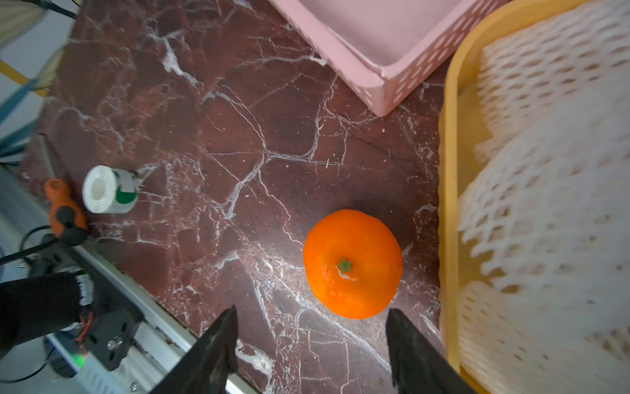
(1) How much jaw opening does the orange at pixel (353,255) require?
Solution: 72 mm
